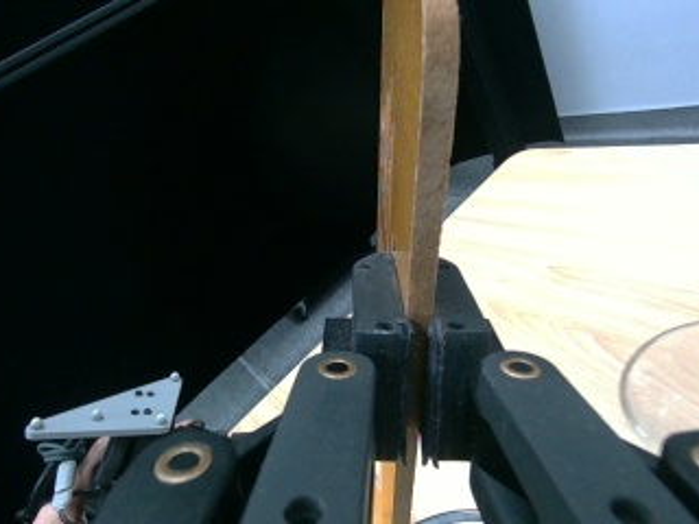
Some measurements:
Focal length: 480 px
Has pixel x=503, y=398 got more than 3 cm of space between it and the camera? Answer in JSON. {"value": true}
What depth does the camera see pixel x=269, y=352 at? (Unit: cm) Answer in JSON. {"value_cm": 164.6}
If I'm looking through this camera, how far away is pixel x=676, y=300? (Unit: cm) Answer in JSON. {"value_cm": 30.7}
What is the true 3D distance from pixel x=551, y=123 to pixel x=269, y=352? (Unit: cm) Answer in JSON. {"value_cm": 119.3}
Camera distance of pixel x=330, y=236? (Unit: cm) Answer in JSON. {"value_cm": 152.8}
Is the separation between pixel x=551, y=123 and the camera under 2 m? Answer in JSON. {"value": true}
